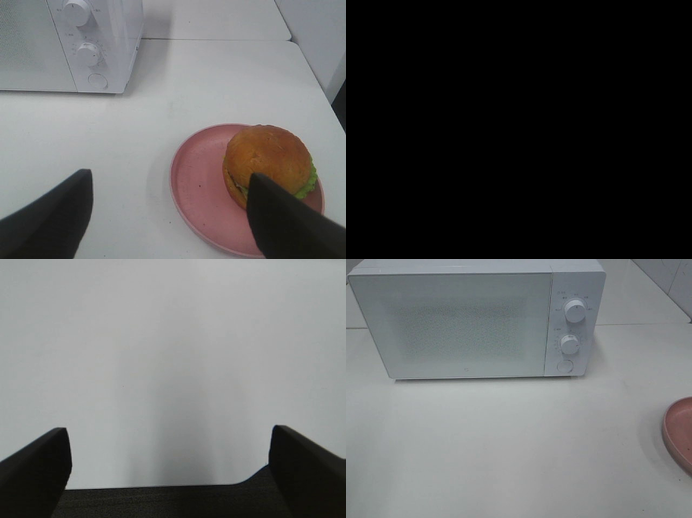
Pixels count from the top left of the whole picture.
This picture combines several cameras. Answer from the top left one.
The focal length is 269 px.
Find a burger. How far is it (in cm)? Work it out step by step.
Location: (268, 159)
Opposite edges: (222, 171), (311, 157)
Size in the image = √((311 − 222)² + (171 − 157)²) = 90 px
Actual size ≈ 11.8 cm
Depth = focal length × actual size ÷ size in the image = 269 × 11.8 ÷ 90 = 35.3 cm
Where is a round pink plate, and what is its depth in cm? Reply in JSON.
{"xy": [189, 183], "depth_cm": 40.6}
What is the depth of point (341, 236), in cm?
7.5
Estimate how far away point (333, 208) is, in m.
0.382
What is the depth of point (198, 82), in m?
0.577
